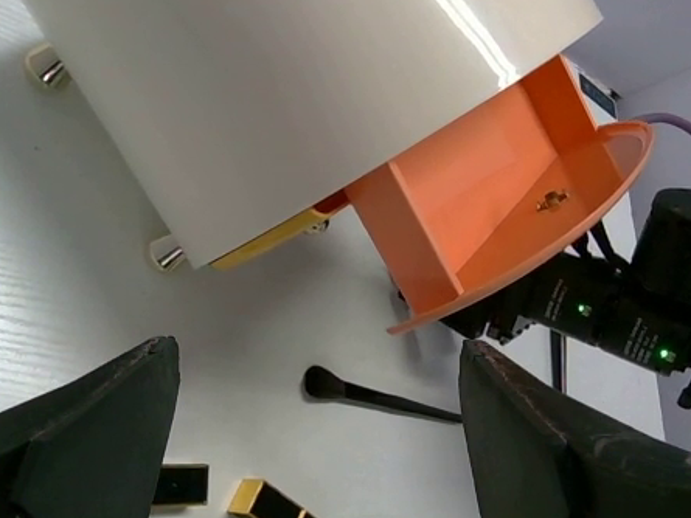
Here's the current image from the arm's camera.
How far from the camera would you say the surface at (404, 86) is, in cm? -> Around 21.5 cm.
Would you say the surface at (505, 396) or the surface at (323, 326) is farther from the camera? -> The surface at (323, 326).
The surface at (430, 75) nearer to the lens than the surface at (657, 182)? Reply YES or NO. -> YES.
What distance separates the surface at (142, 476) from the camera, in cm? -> Around 12.2 cm.
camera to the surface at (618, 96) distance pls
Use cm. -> Around 102.6 cm.
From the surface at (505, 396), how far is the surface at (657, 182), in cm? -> Around 96.1 cm.
